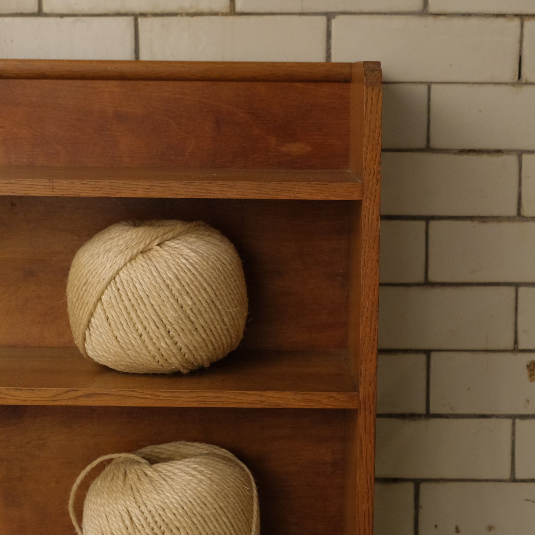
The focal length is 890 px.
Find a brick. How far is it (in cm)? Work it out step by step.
Pixel: (430, 47)
Endpoints: (332, 39), (517, 53)
Apparent span = sqrt((517 - 332)^2 + (53 - 39)^2) = 186 px
Real span: about 21.5 cm
Distance from the camera = focal length * real span / apparent span = 890 * 21.5 / 186 = 102.9 cm
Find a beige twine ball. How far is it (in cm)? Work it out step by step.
Pixel: (157, 296)
Endpoints: (67, 299), (245, 294)
Apparent span = sqrt((245 - 67)^2 + (299 - 294)^2) = 178 px
Real span: about 18.5 cm
Distance from the camera = focal length * real span / apparent span = 890 * 18.5 / 178 = 92.5 cm
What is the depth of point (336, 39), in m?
1.036
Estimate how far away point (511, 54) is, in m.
1.043
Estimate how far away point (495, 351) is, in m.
1.076
